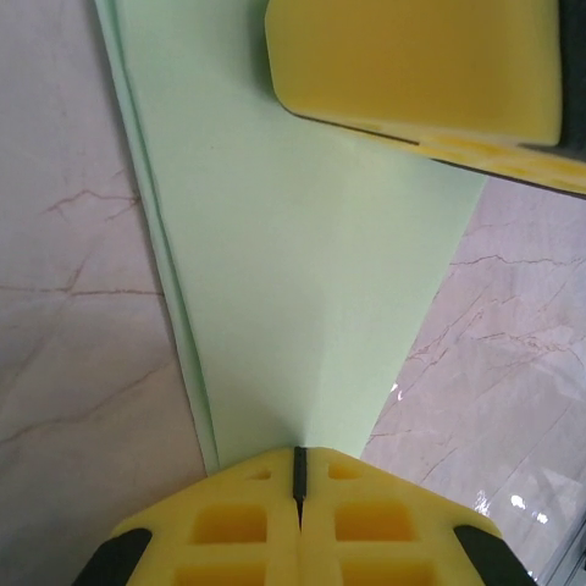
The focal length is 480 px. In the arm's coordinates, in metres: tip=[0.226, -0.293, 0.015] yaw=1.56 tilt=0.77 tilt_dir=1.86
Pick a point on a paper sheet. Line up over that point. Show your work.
Paper sheet: pixel (307, 237)
Where the gripper would land: (289, 469)
Offset right in the image ≈ 0.004 m
Offset up in the image ≈ 0.046 m
Image right, in the arm's axes = (cos(yaw), sin(yaw)) = (cos(1.56), sin(1.56)) = (0.011, 1.000)
Image up, in the arm's axes = (-sin(yaw), cos(yaw)) = (-1.000, 0.011)
Move = offset right · image right + offset up · image up = 0.004 · (0.011, 1.000) + 0.046 · (-1.000, 0.011) = (-0.046, 0.005) m
Target = tip + move = (0.226, -0.293) + (-0.046, 0.005) = (0.180, -0.288) m
Length of the move = √((-0.046)² + 0.005²) = 0.046 m
Lined up to begin with (within 0.02 m)? 0.046 ≥ 0.02, so no
